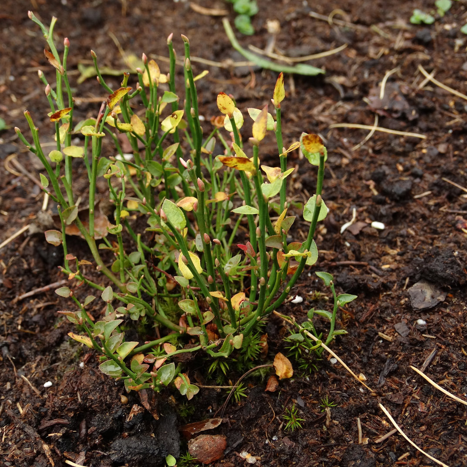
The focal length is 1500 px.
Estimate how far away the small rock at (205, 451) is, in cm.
82.4
